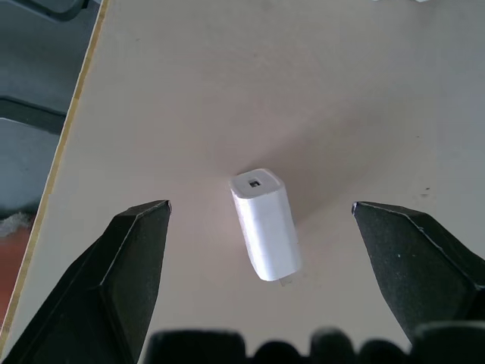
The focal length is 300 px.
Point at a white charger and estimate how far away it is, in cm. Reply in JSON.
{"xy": [264, 223], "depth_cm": 14.4}
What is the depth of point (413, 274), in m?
0.074
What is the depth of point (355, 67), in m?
0.170
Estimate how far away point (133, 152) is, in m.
0.157
